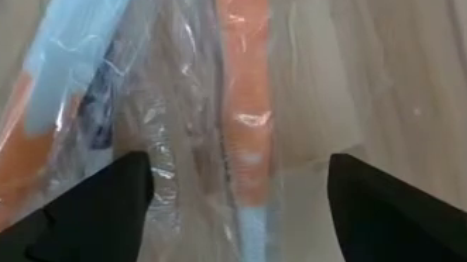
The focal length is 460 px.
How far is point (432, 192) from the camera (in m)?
0.096
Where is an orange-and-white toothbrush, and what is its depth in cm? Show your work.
Location: (88, 4)
Endpoints: (36, 36), (99, 64)
Apparent size = sqrt((99 - 36)**2 + (64 - 36)**2) = 69 px
Real size ~ 1.2 cm
Depth = focal length * real size / apparent size = 460 * 1.2 / 69 = 8.0 cm
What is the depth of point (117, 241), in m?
0.081
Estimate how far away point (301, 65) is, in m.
0.089
